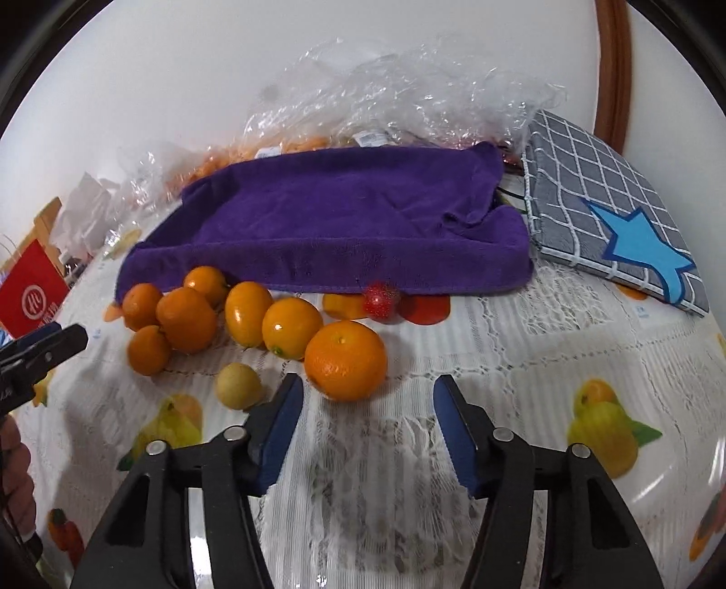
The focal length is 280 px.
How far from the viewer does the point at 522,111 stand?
23.4 centimetres

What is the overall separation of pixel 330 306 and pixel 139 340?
0.437 ft

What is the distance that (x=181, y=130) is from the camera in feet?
1.282

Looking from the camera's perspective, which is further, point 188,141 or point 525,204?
point 188,141

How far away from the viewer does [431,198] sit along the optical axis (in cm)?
25.7

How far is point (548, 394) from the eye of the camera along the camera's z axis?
123 mm

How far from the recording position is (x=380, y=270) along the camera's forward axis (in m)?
0.168

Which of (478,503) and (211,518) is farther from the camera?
(478,503)

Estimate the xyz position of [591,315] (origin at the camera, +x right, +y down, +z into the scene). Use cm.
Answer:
(15.8, 0.5, 15.2)

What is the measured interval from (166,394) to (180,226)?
0.194m

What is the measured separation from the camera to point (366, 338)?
127mm

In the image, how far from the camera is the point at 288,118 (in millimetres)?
361

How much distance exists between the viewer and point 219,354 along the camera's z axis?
159 millimetres

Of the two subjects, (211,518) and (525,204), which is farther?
(525,204)

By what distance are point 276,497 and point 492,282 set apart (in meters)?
0.167

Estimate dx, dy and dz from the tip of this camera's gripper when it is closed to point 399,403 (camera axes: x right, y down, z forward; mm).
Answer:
(15, 10, 3)

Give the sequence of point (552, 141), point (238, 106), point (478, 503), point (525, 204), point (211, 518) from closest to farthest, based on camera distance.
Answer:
point (211, 518), point (478, 503), point (525, 204), point (552, 141), point (238, 106)

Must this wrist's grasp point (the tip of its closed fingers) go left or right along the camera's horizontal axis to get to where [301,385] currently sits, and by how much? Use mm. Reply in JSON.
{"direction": "left", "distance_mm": 29}

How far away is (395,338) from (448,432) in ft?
0.243

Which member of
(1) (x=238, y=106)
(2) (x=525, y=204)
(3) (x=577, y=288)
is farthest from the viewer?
(1) (x=238, y=106)

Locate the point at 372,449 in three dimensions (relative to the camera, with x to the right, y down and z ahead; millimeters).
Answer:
(2, 65, 117)

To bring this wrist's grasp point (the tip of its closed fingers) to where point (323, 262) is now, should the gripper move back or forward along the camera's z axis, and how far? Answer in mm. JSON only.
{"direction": "forward", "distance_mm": 42}

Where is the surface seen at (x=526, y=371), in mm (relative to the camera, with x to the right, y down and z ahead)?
(87, 35, 135)

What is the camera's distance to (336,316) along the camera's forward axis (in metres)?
0.174

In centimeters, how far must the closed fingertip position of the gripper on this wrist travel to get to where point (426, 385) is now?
3.0

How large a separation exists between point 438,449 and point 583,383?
9.6 centimetres

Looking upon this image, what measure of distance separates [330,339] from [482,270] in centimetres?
9.8
